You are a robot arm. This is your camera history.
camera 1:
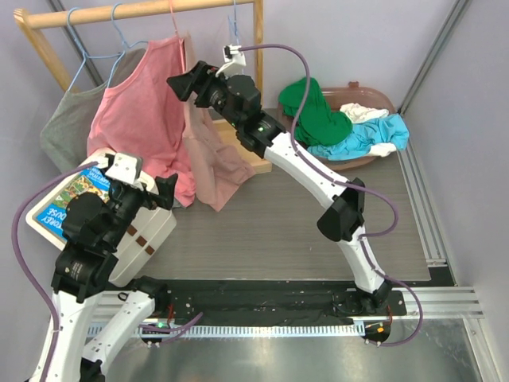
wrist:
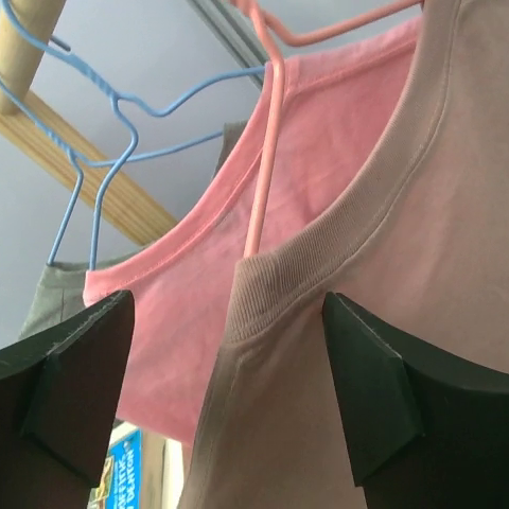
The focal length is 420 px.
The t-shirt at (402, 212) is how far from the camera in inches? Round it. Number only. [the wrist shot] 6
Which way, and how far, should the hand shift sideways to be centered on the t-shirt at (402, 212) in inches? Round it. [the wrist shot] right 3
